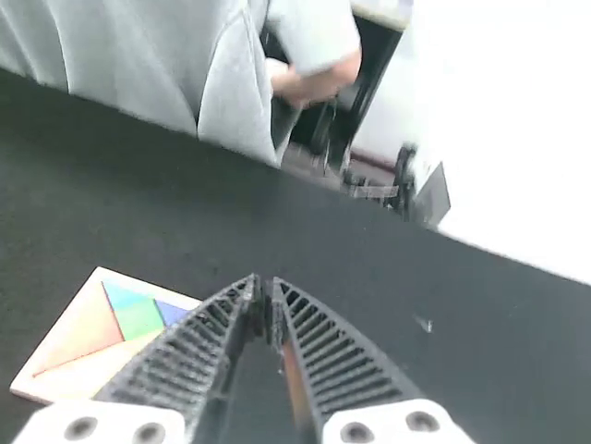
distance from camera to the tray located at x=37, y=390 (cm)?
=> 31.7 cm
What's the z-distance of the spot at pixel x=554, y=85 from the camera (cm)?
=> 172.1 cm
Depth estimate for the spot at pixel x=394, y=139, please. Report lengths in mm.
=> 2296 mm
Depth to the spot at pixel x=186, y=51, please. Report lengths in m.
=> 0.551 m
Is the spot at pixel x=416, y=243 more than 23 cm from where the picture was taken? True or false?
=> true
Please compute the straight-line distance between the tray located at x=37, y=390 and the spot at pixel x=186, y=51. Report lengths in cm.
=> 42.2 cm
